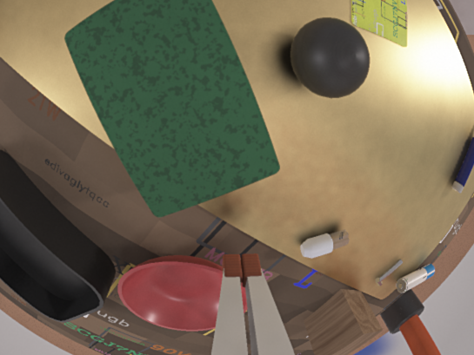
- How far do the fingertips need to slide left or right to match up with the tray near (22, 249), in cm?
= left by 21.2
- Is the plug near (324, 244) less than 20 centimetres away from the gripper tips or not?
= yes
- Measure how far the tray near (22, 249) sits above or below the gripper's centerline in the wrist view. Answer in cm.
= down by 5.0
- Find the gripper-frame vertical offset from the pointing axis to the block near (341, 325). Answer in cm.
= down by 11.5
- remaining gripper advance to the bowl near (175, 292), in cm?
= 2.2
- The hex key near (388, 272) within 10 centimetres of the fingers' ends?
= no
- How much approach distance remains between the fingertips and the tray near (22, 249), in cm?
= 1.9
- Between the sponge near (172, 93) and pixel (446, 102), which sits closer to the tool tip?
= sponge near (172, 93)
